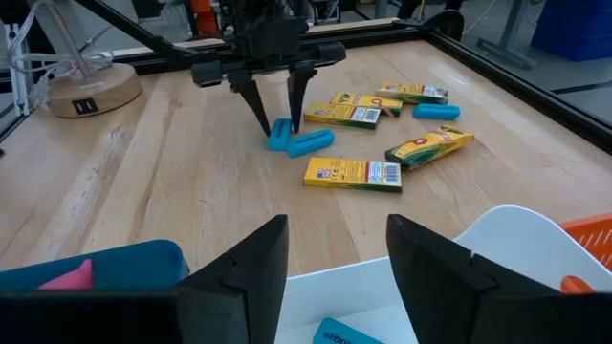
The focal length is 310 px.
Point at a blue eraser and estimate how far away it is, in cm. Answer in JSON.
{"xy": [309, 142], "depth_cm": 35.9}
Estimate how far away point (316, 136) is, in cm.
36.2
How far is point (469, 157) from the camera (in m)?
0.340
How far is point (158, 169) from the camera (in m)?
0.356
